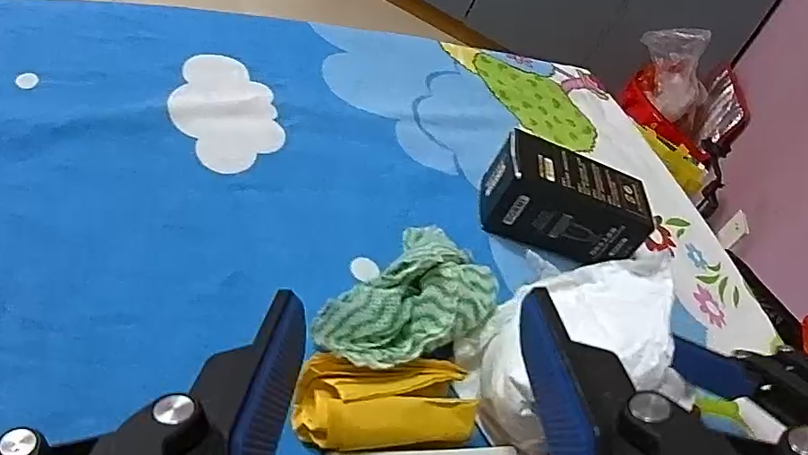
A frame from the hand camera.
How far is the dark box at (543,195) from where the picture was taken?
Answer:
About 10.1 inches.
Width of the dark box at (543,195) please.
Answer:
About 2.0 inches.
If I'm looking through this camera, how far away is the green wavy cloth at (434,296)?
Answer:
About 7.4 inches.
